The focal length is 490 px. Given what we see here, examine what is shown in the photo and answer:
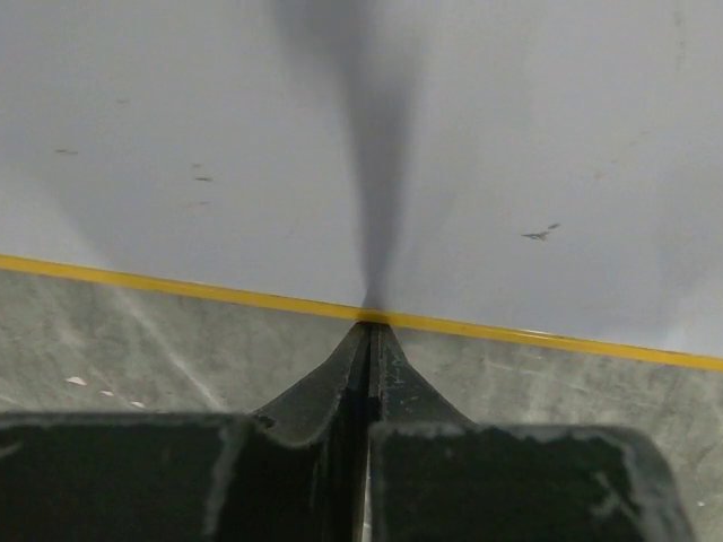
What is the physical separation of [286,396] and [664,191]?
0.107 m

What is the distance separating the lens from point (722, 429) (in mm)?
165

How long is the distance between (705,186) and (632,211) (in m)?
0.019

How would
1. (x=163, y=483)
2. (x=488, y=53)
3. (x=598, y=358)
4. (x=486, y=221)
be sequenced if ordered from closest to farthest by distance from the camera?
(x=163, y=483) < (x=488, y=53) < (x=486, y=221) < (x=598, y=358)

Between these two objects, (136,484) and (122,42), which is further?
(122,42)

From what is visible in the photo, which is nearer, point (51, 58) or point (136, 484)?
point (136, 484)

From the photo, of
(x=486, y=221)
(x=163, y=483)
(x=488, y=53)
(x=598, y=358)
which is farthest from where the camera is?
(x=598, y=358)

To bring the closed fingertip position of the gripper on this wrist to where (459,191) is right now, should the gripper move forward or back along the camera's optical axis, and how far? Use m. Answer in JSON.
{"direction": "back", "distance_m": 0.023}

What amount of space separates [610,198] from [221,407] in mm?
140

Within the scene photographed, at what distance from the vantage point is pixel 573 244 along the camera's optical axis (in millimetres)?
131

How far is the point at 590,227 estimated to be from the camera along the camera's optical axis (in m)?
0.128

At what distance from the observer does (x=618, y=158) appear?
11.8 cm

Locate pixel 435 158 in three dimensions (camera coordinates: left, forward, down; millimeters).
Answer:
(-19, 122, -28)

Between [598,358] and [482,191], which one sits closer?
[482,191]

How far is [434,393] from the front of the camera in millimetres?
91

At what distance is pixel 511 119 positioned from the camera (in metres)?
0.115

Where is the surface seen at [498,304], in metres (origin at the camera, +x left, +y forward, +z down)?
(-0.041, 0.144, 0.010)

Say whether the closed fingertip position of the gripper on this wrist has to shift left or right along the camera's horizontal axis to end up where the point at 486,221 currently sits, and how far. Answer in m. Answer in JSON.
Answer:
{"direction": "right", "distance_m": 0.030}

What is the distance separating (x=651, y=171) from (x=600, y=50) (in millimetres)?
34

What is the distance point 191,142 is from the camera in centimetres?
12.4

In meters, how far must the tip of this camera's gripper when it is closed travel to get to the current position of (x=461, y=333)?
0.027

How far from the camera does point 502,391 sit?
161 millimetres

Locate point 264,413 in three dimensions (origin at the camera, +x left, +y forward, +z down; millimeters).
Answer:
(16, 82, 24)

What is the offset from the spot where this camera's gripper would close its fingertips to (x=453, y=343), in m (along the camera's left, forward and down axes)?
(-0.025, 0.003, 0.005)

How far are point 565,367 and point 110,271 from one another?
0.143 meters

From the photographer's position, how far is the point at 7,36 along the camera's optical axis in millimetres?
116

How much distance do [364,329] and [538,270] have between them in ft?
0.172
